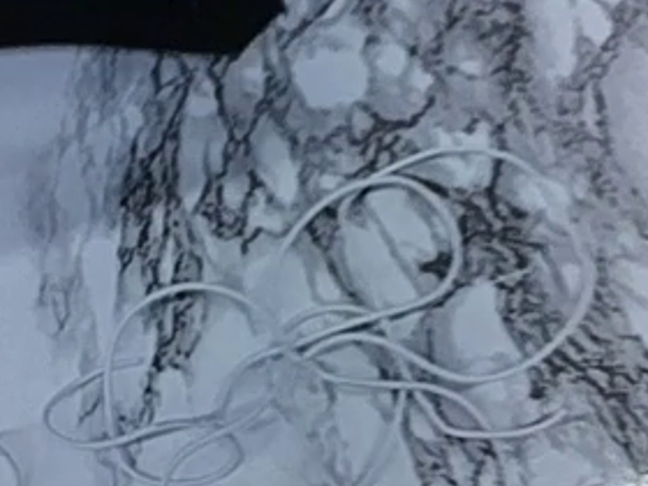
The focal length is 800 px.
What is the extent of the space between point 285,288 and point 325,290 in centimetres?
1.0

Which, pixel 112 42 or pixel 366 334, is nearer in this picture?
pixel 112 42

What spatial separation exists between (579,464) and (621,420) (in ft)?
0.050

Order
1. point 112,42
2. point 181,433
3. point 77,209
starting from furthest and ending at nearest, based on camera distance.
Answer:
point 77,209 > point 181,433 > point 112,42

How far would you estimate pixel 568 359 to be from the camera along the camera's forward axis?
0.191m

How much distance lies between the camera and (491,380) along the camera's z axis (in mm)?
191

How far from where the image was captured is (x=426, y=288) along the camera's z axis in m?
0.200

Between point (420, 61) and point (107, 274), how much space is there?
4.14 inches

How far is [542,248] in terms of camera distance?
202mm

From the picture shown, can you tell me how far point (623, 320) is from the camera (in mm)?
194

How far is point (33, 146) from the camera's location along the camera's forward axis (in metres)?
0.221

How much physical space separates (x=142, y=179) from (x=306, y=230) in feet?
0.158

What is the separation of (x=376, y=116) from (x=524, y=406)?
8.7 cm

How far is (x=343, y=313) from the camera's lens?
19.9 cm

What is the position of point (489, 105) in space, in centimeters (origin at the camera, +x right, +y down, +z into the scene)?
(4.6, -3.8, 21.6)

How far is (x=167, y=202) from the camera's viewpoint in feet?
0.695

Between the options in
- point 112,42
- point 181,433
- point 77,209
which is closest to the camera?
point 112,42

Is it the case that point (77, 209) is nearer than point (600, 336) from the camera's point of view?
No

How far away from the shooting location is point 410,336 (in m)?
0.196

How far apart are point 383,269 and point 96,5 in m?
0.109

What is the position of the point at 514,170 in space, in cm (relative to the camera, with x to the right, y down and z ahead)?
(5.1, -1.9, 20.9)

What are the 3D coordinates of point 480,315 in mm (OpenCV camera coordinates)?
(39, 18, 197)

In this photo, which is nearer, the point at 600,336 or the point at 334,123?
the point at 600,336
